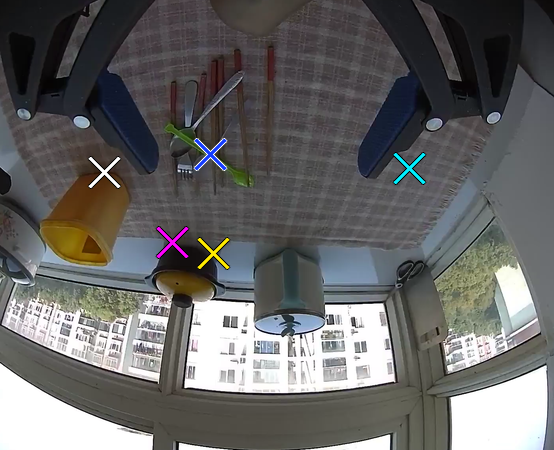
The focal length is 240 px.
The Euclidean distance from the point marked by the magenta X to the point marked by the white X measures 233 mm.
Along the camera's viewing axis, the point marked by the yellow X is 570 mm out.
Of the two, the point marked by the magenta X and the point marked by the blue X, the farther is the point marked by the magenta X.
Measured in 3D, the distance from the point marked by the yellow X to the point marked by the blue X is 284 mm.
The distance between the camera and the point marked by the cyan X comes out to 383 mm.
